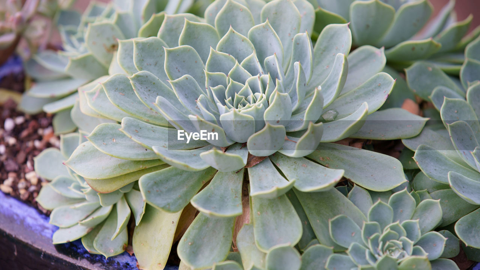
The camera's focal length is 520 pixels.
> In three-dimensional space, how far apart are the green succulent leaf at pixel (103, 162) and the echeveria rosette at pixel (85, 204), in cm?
2.5 centimetres
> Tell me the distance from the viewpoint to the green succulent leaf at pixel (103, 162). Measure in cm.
21.9 centimetres
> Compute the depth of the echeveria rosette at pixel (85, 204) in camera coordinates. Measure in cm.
23.1 centimetres
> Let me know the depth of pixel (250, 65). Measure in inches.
8.8 inches
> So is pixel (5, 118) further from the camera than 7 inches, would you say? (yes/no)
yes
